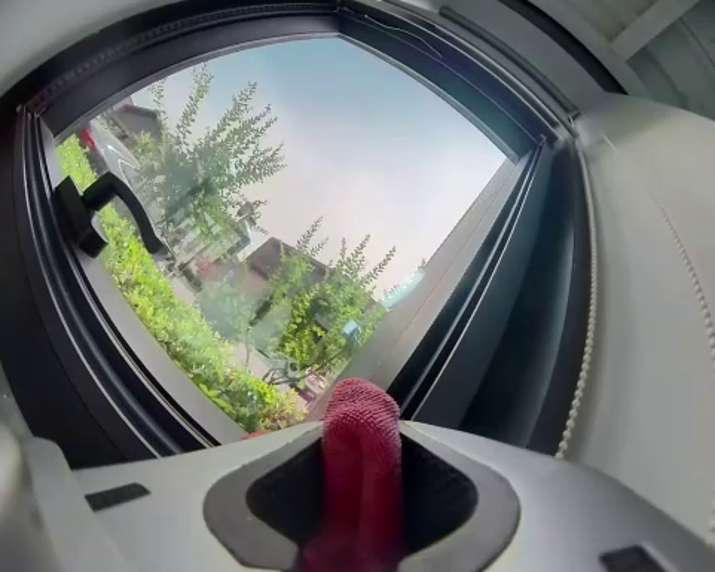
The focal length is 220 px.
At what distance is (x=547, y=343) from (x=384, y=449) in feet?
0.424

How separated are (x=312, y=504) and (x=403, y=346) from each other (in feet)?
0.450

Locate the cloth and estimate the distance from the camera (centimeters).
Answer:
(356, 479), 6.5 centimeters

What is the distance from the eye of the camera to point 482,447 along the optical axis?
61mm

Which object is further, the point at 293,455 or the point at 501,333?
the point at 501,333

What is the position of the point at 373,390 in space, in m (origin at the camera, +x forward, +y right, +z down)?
(0.091, 0.007, 0.045)

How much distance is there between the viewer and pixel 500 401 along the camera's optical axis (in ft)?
0.360

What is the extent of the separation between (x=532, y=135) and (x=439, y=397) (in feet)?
1.994

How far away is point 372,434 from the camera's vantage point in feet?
0.229

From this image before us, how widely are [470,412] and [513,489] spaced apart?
0.086 m

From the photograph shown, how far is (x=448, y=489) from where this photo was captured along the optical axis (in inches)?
2.04

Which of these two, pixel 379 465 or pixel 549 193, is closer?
pixel 379 465

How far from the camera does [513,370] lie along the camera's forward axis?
0.393 ft

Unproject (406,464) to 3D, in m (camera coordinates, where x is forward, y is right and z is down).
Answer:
(0.072, 0.020, 0.071)

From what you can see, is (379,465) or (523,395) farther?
(523,395)

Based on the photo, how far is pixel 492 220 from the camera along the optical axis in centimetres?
25.3

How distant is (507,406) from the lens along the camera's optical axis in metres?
0.105

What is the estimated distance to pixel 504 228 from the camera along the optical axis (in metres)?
0.223
